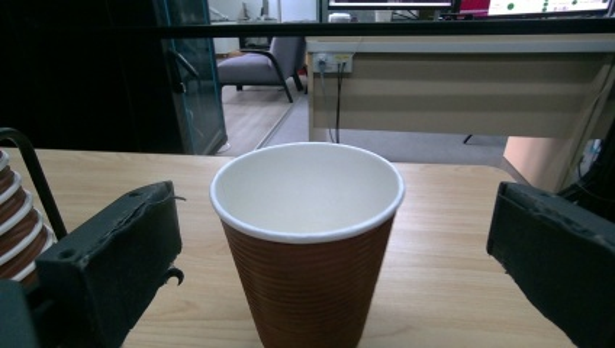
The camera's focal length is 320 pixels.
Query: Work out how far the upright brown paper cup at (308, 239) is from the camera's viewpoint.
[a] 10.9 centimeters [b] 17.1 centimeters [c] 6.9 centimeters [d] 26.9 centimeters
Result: [a] 10.9 centimeters
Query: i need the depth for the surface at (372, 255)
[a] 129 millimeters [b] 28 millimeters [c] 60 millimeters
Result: [a] 129 millimeters
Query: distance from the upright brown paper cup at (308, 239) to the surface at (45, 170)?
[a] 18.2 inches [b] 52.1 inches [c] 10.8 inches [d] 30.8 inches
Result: [a] 18.2 inches
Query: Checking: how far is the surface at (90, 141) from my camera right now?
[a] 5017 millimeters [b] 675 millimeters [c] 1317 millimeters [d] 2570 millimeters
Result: [c] 1317 millimeters
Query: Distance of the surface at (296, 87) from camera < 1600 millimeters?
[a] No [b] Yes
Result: [a] No
